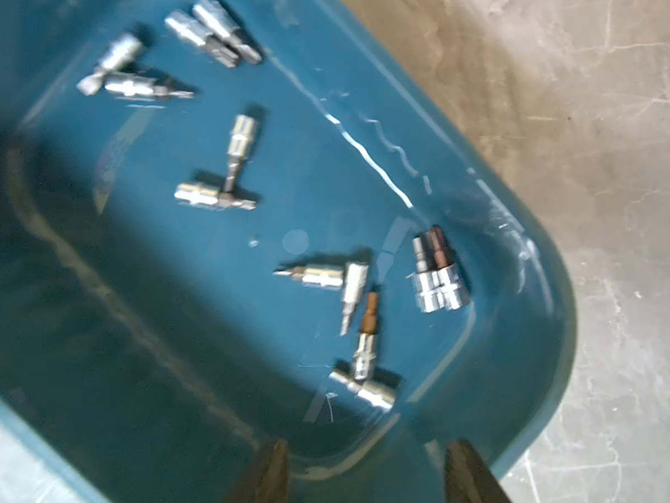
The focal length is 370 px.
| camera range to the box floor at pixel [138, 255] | 19.1 centimeters |
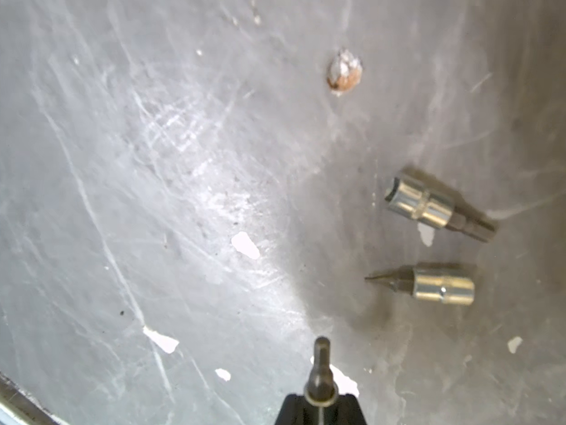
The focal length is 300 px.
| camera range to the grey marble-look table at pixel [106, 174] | 10.8 centimeters |
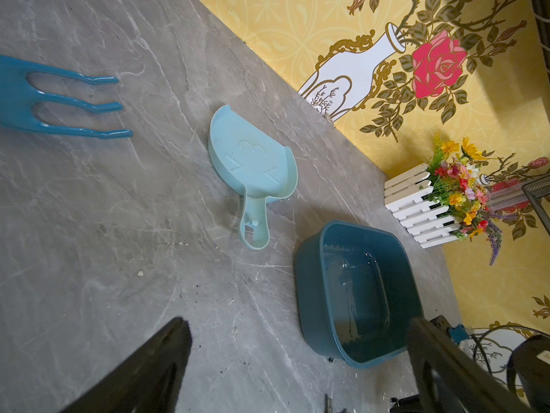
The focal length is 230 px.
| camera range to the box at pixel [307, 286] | 29.4 centimeters |
